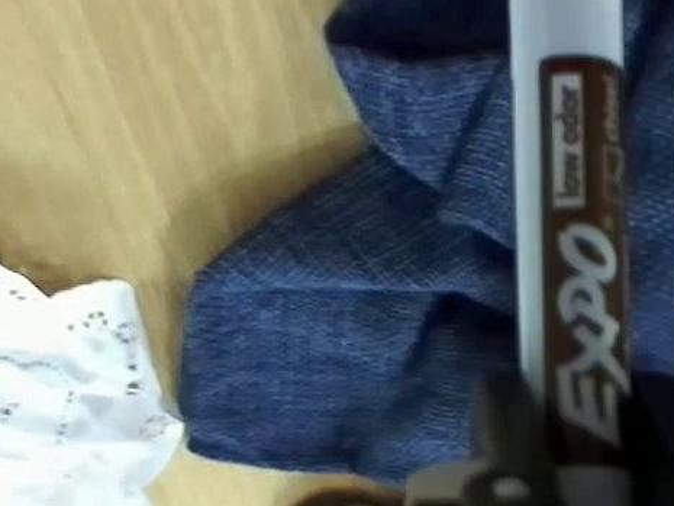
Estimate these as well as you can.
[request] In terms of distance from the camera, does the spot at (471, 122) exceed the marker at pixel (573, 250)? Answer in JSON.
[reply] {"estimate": true}
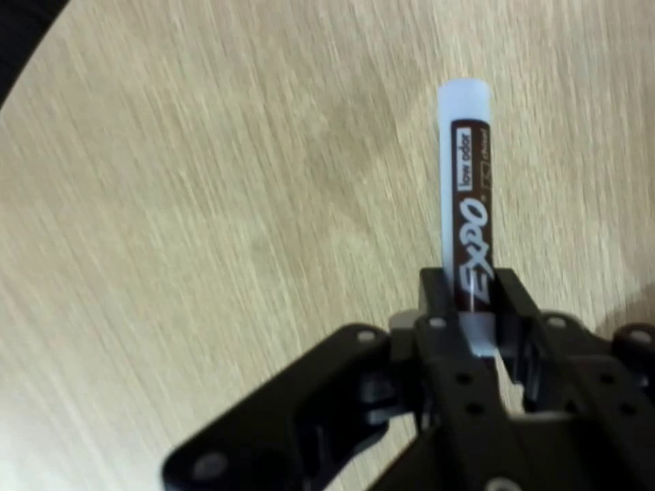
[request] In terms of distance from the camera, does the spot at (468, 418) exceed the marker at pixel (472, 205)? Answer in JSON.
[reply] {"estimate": false}
